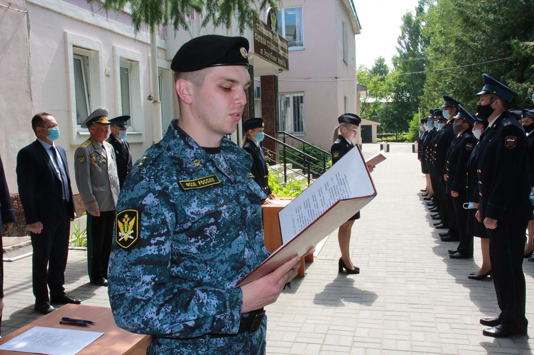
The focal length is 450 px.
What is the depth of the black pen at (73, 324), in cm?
236.5
